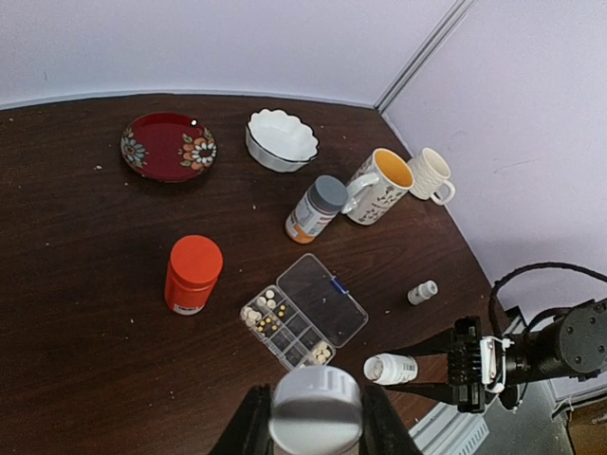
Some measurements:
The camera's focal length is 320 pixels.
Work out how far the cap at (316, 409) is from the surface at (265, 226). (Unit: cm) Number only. 41.4
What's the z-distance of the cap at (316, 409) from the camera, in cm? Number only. 8.0
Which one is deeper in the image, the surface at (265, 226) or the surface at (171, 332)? surface at (265, 226)
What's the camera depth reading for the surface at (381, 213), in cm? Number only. 55.4
